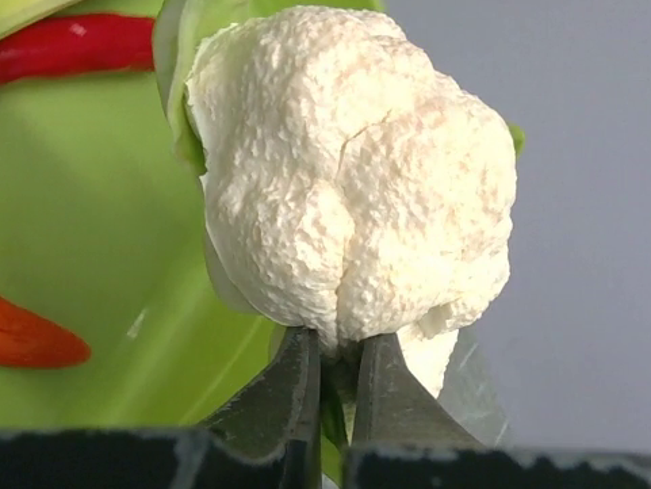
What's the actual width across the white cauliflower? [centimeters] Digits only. 8.3
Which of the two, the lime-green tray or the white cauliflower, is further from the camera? lime-green tray
